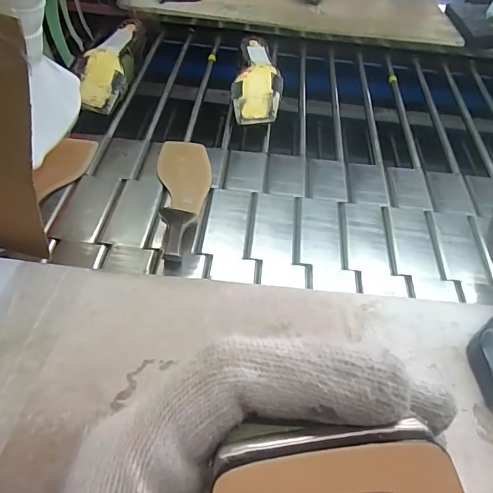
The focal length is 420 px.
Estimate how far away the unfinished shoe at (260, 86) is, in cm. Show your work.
Edge pixels: (255, 36), (255, 124)
True size parallel to the image plane: about 15.9 cm
Size in the image = 124 - 36 = 88 px
Depth = focal length * true size / size in the image = 420 * 15.9 / 88 = 75.9 cm
